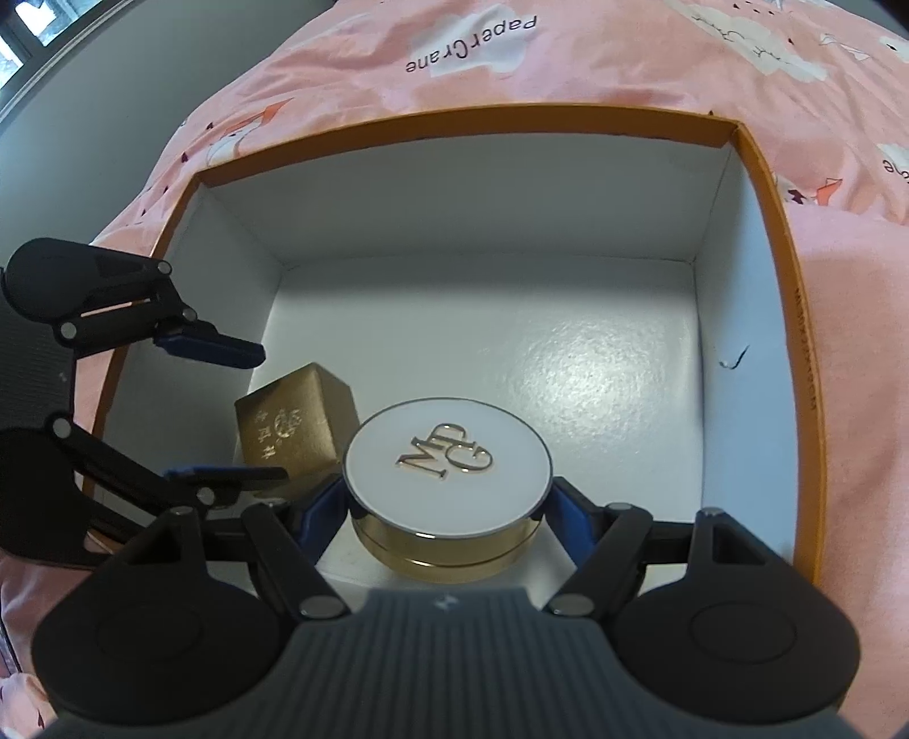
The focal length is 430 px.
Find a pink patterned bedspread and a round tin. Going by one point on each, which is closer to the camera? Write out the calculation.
Pink patterned bedspread: at (717, 62), depth ≈ 26.3 cm
Round tin: at (449, 481), depth ≈ 12.7 cm
Depths: 12.7 < 26.3
Answer: round tin
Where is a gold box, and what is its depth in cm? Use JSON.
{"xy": [298, 424], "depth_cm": 20.5}
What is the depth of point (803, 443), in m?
0.09
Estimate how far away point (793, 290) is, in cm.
10.4
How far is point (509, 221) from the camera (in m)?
0.23
